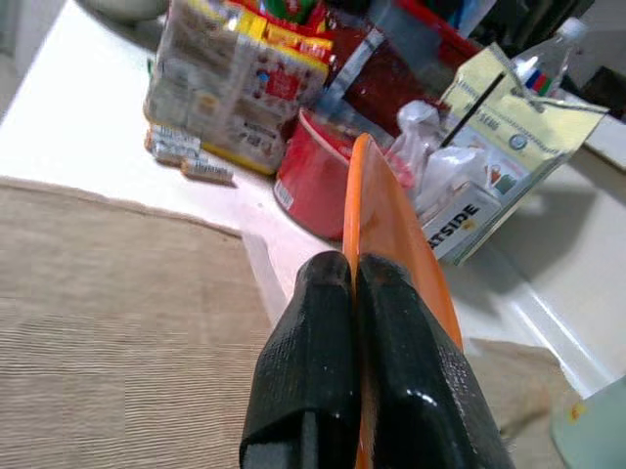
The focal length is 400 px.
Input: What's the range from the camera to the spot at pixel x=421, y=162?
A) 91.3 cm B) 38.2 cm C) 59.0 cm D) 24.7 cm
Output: B) 38.2 cm
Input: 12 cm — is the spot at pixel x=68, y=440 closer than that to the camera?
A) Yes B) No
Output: B) No
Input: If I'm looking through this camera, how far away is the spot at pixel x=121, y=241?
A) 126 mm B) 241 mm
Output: B) 241 mm
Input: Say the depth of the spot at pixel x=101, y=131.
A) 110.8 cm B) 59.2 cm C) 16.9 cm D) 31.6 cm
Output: D) 31.6 cm
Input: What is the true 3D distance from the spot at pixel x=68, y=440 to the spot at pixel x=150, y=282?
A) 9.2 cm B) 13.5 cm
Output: A) 9.2 cm
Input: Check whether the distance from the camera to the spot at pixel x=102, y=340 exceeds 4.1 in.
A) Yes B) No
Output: A) Yes
